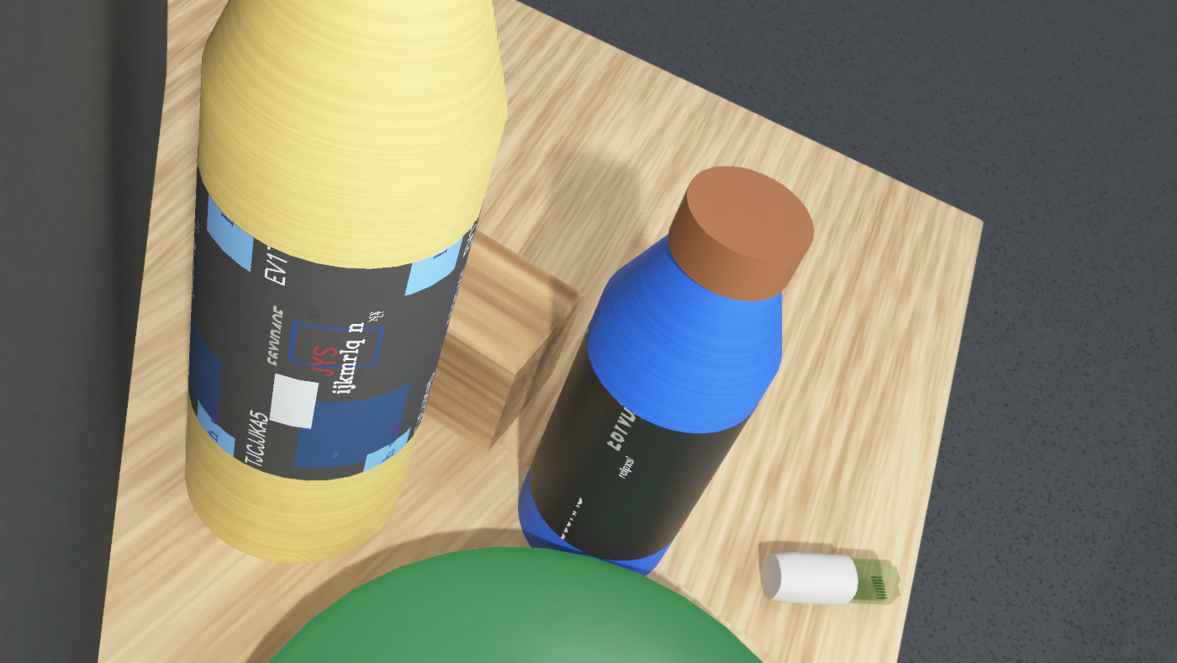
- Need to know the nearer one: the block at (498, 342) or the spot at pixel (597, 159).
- the block at (498, 342)
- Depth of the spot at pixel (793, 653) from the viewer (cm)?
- 33.5 cm
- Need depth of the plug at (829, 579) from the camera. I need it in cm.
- 33.9 cm
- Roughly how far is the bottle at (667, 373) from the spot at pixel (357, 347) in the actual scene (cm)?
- 7.0 cm
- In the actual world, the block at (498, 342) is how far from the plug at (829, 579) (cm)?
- 11.9 cm
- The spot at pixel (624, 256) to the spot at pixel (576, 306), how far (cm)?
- 8.3 cm
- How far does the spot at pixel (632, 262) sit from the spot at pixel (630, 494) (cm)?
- 6.1 cm
